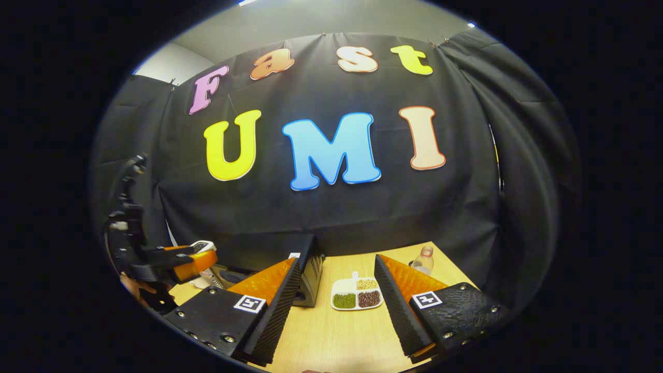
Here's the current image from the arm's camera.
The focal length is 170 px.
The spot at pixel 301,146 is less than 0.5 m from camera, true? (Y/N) N
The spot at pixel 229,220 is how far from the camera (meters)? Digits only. 0.654
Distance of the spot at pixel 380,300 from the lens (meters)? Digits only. 0.378
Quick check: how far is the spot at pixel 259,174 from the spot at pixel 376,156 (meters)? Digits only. 0.472
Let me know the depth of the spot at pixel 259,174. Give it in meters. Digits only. 0.630
